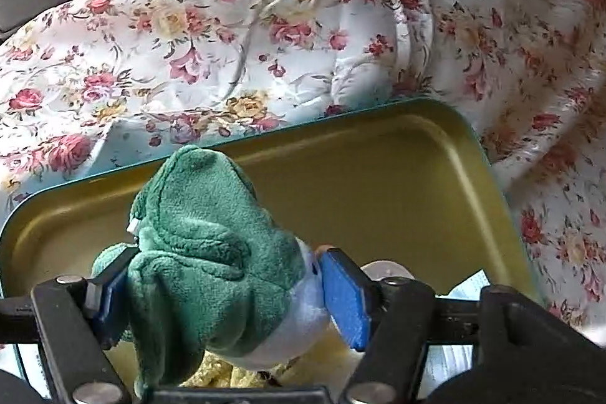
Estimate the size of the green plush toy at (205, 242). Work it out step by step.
True size ≈ 6.7 cm
Endpoints: (185, 147), (229, 357)
Size in the image = √((229 - 185)² + (357 - 147)²) = 215 px
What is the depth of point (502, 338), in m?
0.071
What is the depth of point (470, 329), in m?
0.086
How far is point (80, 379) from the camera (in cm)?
6.3
